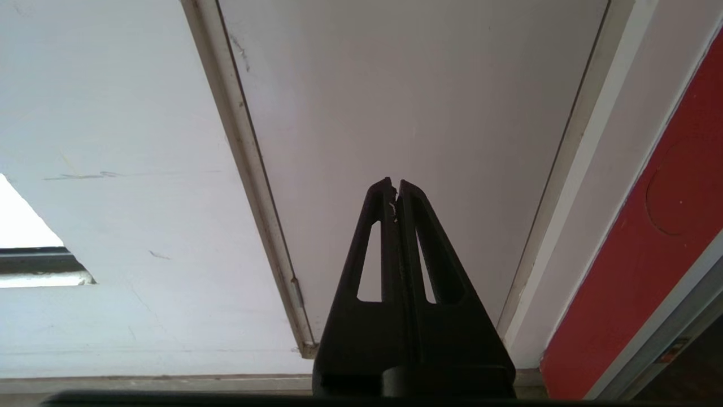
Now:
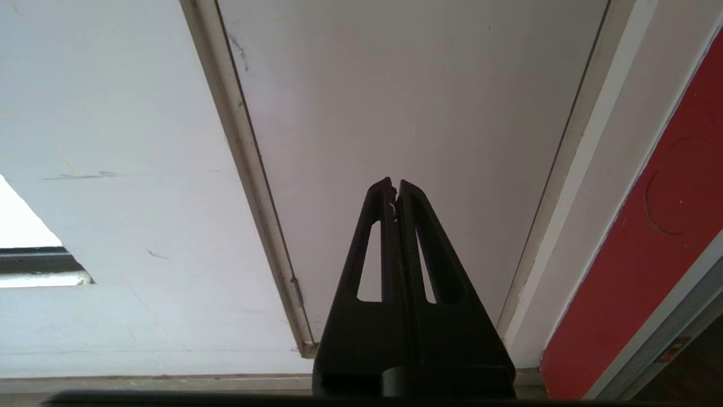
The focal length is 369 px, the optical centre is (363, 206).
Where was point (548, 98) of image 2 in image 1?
[548, 99]
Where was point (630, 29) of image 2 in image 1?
[629, 29]
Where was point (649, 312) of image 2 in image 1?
[649, 312]
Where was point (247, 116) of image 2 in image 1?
[247, 116]
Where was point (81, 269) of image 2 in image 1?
[82, 269]
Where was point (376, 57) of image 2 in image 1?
[376, 57]
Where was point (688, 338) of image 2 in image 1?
[688, 338]
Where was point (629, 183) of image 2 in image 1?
[629, 184]
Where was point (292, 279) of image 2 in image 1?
[293, 279]
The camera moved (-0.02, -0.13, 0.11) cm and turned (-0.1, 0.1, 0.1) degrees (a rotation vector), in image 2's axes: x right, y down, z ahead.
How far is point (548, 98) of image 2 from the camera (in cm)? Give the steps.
In image 1: (548, 99)
Lens distortion: small
Corrected for the turn = (548, 99) rotated by (0.1, -0.1, -0.1) degrees = (547, 98)
Parallax in x = 547 - 548 = -1 px, too small to triangulate
Depth ≈ 55.0 cm
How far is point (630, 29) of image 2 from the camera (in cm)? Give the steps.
In image 1: (629, 29)
Lens distortion: small
Corrected for the turn = (629, 29) rotated by (0.1, -0.1, -0.1) degrees = (628, 28)
Parallax in x = 628 - 630 = -2 px, too small to triangulate
Depth ≈ 47.4 cm
